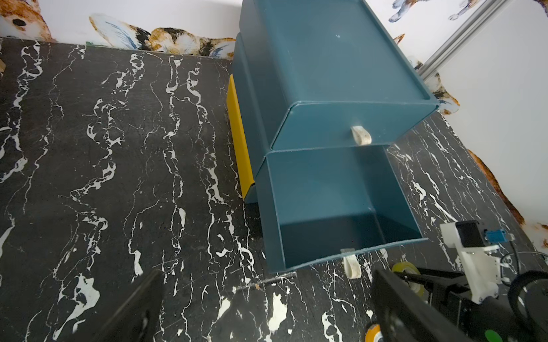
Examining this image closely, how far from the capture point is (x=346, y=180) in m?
0.347

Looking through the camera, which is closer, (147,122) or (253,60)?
(253,60)

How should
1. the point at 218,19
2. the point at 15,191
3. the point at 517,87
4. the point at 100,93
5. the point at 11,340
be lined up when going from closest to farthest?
the point at 11,340 → the point at 15,191 → the point at 100,93 → the point at 218,19 → the point at 517,87

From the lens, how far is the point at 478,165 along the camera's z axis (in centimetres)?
61.7

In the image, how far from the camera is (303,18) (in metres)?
0.250

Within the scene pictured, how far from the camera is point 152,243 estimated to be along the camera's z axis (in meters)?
0.305

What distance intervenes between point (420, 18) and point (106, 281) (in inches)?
33.05

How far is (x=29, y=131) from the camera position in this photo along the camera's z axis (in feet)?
1.034

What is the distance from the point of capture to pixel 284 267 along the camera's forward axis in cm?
22.5

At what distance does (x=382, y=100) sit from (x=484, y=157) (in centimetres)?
65.4

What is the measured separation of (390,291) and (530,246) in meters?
0.710

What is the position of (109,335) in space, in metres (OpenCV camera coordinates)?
(-0.047, 0.044, 0.065)

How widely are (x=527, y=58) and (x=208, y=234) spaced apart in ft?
2.711

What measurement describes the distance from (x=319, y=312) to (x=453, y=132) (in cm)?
63.2

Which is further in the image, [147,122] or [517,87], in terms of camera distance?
[517,87]

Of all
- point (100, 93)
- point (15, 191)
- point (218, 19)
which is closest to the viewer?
point (15, 191)

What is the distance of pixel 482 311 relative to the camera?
281 millimetres

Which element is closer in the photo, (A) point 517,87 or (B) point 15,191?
(B) point 15,191

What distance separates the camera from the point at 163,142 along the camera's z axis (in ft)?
1.217

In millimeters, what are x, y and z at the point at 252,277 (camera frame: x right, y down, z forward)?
(-31, 141, 326)

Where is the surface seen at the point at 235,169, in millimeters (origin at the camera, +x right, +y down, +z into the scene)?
(-69, -3, 389)

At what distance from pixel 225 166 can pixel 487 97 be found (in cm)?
74.6

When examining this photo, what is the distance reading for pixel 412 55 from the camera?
0.692m
